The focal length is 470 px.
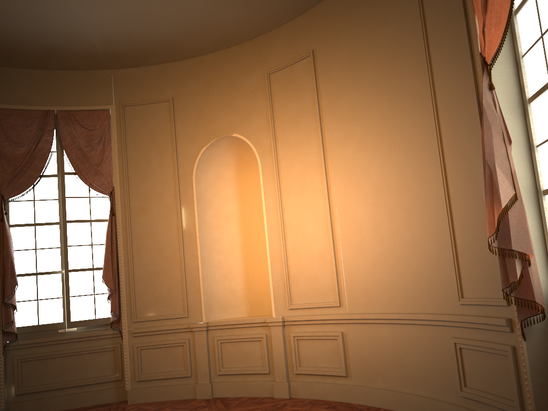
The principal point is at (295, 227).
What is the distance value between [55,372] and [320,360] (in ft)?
10.8

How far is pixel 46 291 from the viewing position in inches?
233

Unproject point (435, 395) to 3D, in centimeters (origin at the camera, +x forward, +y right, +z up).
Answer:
(399, 117, -142)

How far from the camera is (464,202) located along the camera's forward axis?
3.56m

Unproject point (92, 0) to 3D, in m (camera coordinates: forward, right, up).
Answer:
(4.78, -2.05, 2.28)

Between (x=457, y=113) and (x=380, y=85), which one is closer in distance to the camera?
(x=457, y=113)

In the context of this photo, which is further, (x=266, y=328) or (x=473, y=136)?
(x=266, y=328)

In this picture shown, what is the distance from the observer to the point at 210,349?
5.73 metres

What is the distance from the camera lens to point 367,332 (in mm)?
4674

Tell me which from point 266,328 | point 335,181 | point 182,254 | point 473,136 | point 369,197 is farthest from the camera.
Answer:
point 182,254

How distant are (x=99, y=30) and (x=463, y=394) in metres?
5.20

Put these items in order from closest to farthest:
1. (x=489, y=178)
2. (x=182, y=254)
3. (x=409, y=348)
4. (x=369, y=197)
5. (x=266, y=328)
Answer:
(x=489, y=178)
(x=409, y=348)
(x=369, y=197)
(x=266, y=328)
(x=182, y=254)

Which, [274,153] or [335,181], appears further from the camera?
[274,153]

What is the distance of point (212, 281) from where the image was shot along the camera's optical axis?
6.00 metres

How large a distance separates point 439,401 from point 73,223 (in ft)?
15.6

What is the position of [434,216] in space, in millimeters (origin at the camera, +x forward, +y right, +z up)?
(3913, 1145, 90)

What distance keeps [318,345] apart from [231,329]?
1159 millimetres

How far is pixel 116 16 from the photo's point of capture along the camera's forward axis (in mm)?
5082

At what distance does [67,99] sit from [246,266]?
10.3 ft

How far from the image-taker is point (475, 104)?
332 cm

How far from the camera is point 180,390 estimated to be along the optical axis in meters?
5.71

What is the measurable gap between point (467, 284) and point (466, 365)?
63cm

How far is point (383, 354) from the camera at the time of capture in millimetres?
4514
